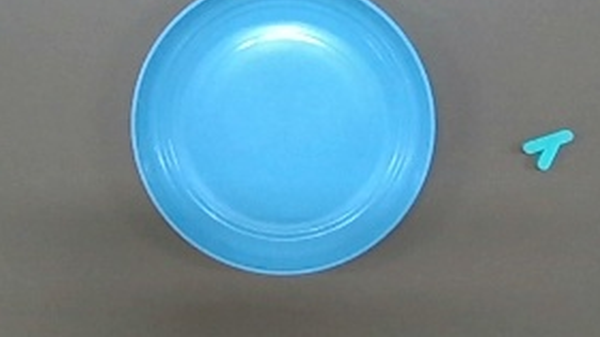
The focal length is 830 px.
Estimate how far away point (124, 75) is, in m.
0.560
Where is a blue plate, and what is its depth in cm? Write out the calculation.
Position in the image: (285, 99)
Endpoints: (133, 124), (434, 124)
Span in pixels = 434 - 133 = 301 px
Physical span ~ 19.7 cm
Depth = focal length * physical span / span in pixels = 830 * 19.7 / 301 = 54.3 cm
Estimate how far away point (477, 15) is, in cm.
56.2
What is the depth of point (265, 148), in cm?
55.8
